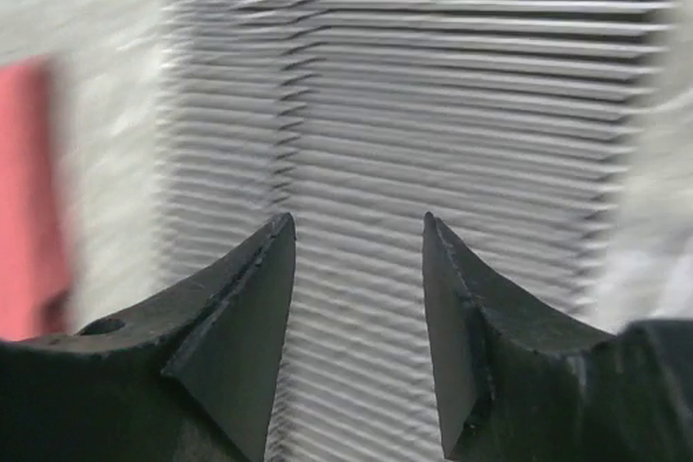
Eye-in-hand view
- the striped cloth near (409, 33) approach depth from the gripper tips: 157 mm.
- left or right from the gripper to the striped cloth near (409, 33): Right.
